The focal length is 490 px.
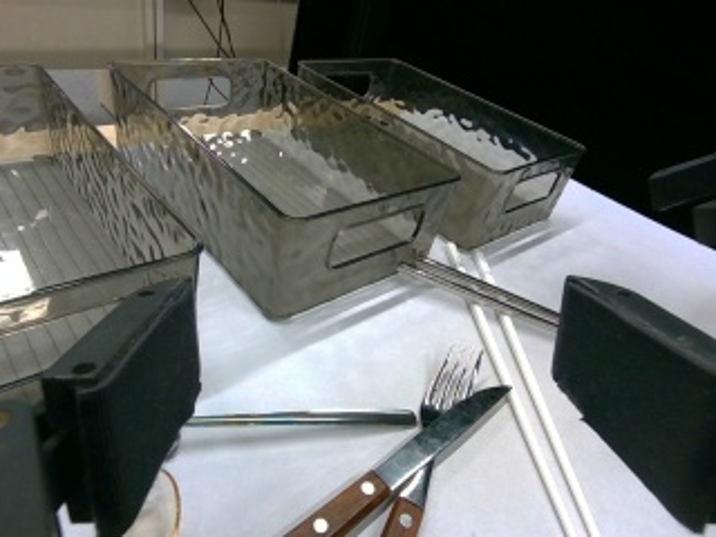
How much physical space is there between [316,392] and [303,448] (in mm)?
35

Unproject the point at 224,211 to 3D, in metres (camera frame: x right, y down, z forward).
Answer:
(-0.084, -0.036, 0.303)

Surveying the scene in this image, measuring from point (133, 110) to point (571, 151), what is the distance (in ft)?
1.278

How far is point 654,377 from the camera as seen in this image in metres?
0.077

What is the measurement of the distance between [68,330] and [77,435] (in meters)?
0.228

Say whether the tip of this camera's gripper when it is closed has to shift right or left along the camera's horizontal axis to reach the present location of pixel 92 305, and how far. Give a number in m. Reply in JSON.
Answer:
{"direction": "left", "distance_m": 0.113}

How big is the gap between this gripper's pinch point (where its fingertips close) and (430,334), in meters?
0.216

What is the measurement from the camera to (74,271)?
29.2cm

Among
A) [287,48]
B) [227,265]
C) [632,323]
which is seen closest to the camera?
[632,323]

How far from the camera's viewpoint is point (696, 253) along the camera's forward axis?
514 millimetres

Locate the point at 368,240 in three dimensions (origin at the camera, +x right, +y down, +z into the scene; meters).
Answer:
(0.008, -0.022, 0.391)

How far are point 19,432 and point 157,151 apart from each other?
1.100 ft

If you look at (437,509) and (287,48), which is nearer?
(437,509)

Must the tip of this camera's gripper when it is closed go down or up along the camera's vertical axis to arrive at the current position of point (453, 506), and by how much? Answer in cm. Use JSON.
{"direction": "down", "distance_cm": 10.4}

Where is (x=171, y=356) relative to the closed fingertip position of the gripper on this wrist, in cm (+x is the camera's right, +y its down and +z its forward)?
(-3.6, 0.7, -3.3)

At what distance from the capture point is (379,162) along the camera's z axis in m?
0.399

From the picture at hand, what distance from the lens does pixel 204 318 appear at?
0.949ft

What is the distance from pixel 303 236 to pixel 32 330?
0.153 meters

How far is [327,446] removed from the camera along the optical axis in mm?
239

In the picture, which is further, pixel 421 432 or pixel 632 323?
pixel 421 432

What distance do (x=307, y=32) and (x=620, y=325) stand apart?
1291mm

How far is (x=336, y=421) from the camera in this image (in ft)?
0.812

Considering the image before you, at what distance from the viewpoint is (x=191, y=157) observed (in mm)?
315

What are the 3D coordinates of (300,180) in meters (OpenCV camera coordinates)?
(-0.054, -0.083, 0.453)

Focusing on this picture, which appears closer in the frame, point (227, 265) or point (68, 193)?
point (227, 265)

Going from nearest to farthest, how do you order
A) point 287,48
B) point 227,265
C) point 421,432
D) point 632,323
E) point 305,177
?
point 632,323 → point 421,432 → point 227,265 → point 305,177 → point 287,48

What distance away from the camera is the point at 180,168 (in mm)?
334
